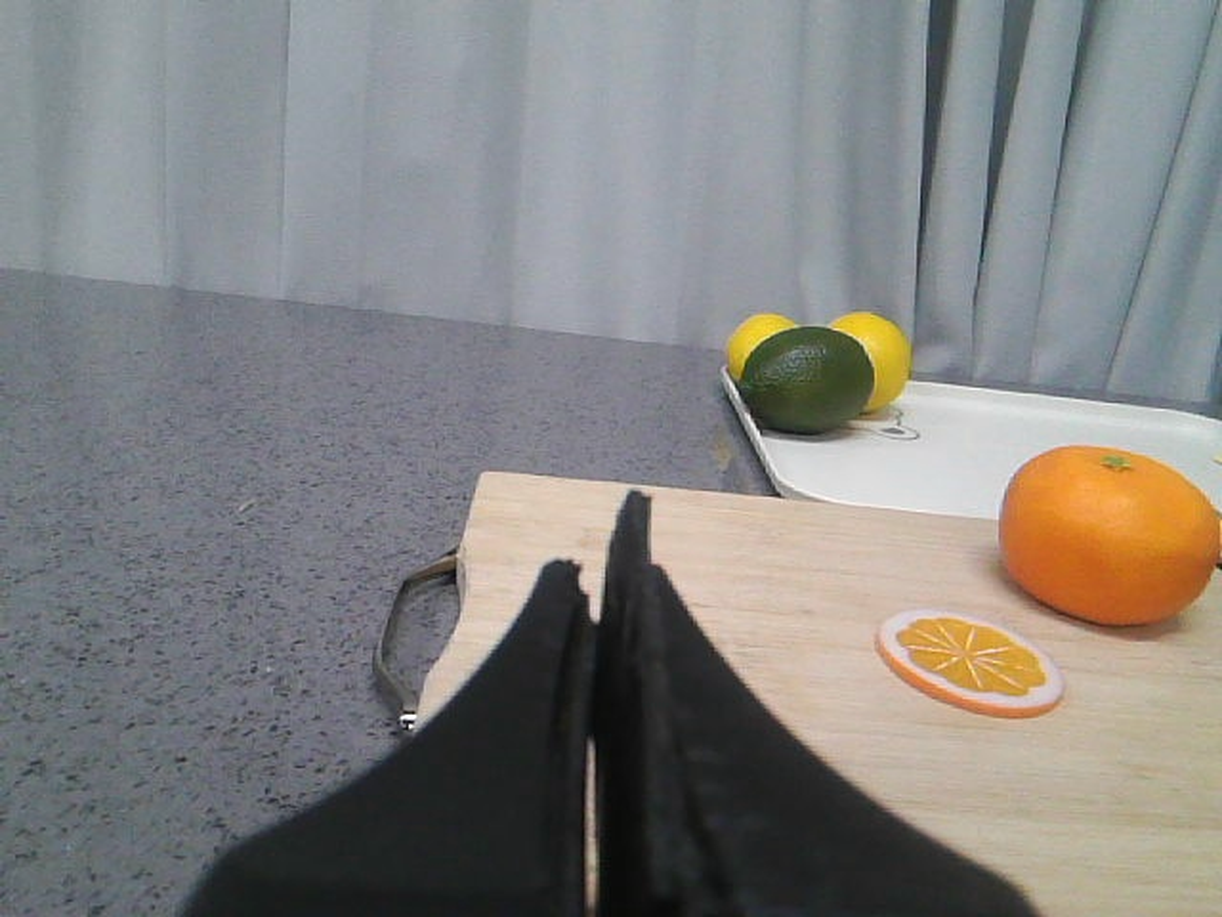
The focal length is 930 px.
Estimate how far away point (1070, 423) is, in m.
0.682
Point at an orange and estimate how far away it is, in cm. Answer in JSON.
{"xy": [1110, 535], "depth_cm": 33.2}
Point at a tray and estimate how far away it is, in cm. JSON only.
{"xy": [944, 449], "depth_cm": 58.1}
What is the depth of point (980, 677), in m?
0.296
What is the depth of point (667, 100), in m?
0.729
